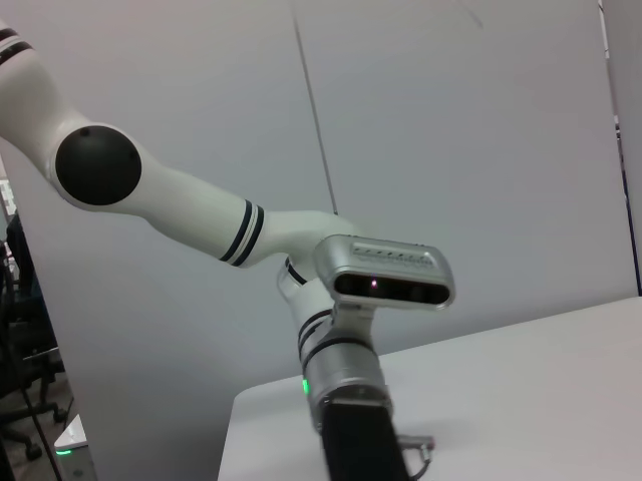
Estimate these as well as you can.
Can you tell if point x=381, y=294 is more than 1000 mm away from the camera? no
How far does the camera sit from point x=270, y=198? ~845 mm
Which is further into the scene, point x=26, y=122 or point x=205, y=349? point x=205, y=349
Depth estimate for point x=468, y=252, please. ~879 mm
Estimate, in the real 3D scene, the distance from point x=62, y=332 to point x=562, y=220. ~719 mm
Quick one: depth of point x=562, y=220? ~877 mm
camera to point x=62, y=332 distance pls ~845 mm
